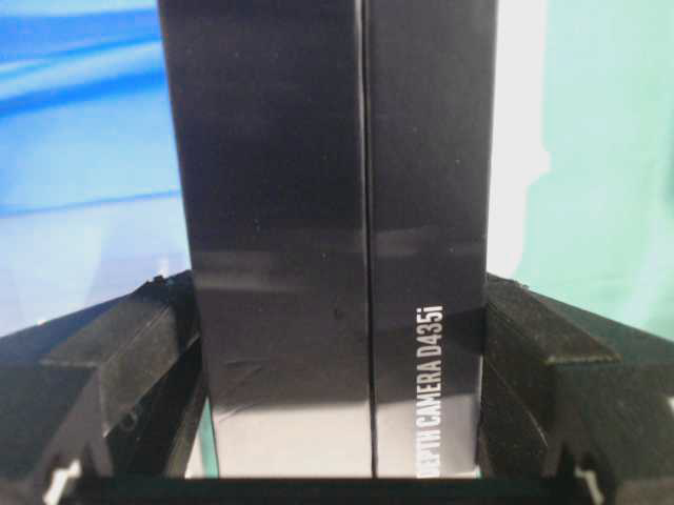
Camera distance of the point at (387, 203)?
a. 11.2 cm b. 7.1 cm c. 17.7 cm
a
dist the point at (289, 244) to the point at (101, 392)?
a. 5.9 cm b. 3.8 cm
b
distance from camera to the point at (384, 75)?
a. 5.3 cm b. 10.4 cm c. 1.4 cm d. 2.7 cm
b
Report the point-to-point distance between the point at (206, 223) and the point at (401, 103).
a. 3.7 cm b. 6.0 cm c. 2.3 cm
a
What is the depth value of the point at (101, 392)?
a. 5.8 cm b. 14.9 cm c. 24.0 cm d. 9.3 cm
d
